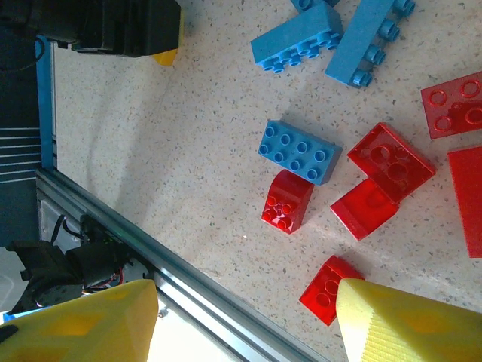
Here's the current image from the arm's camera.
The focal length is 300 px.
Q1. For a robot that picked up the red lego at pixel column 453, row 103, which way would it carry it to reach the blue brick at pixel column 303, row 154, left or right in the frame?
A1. Left.

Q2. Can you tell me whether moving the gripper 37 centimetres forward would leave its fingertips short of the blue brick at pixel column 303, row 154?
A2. No.

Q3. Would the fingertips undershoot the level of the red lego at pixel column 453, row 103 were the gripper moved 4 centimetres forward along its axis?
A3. Yes.

